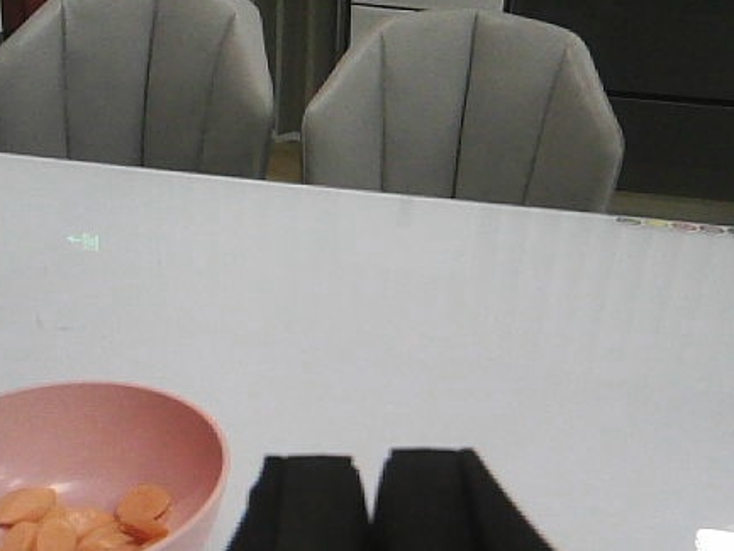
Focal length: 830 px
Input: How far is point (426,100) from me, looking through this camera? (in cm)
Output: 131.3 cm
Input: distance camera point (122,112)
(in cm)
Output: 140.6 cm
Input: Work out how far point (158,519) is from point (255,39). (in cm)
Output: 108.8 cm
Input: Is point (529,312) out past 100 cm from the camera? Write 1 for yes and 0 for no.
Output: 0
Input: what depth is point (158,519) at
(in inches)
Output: 14.6 in
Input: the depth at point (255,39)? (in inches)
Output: 52.7 in
